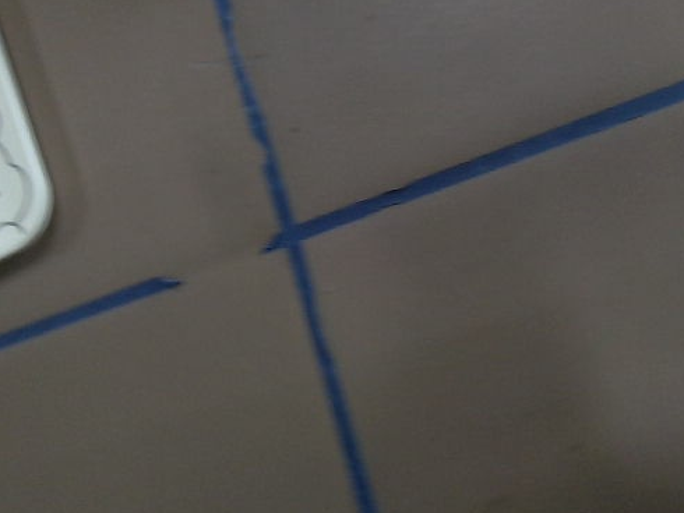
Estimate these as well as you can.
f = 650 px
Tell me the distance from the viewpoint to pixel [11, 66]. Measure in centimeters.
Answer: roughly 42.5 centimeters
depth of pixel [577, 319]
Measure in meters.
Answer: roughly 0.333 meters
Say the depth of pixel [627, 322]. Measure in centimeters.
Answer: roughly 32.7 centimeters
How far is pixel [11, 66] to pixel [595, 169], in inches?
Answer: roughly 14.5 inches
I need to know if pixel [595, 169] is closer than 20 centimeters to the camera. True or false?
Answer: false
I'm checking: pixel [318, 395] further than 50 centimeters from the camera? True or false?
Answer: false
